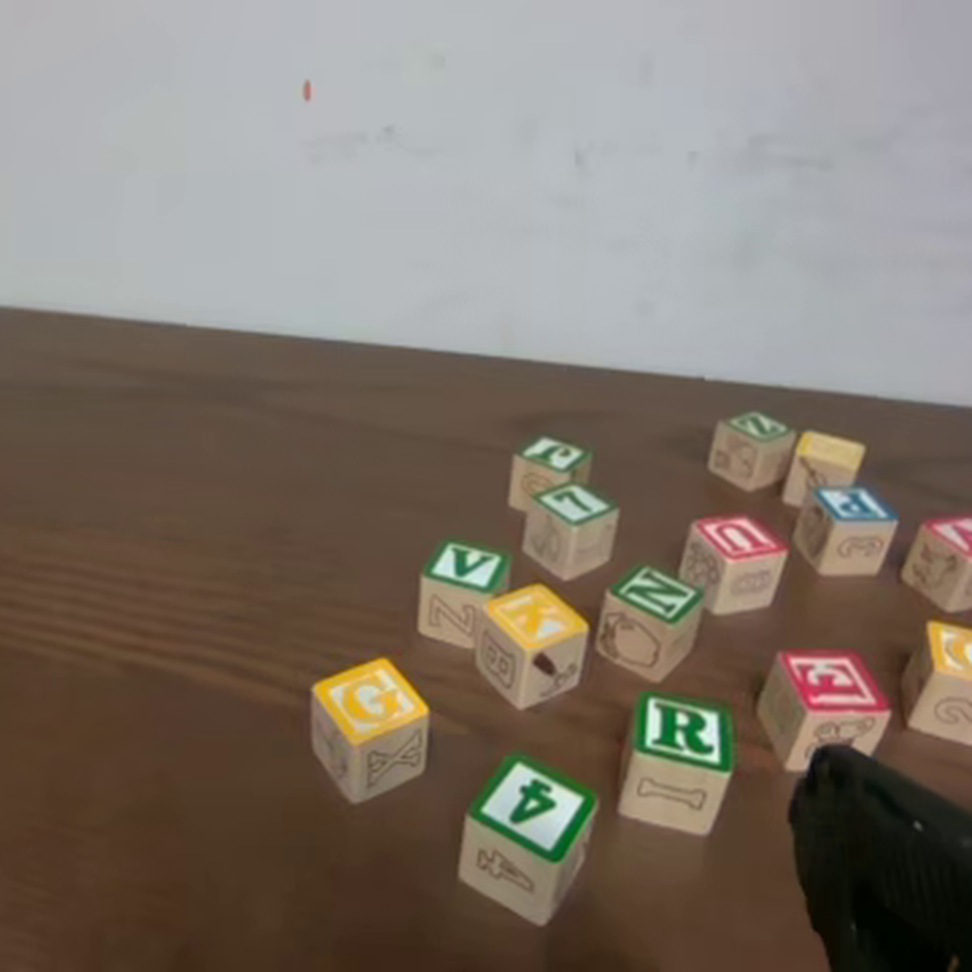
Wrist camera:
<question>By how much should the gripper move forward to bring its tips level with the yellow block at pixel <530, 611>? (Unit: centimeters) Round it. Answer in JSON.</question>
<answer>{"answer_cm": 21}</answer>
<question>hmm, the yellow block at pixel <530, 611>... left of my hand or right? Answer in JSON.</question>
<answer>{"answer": "right"}</answer>
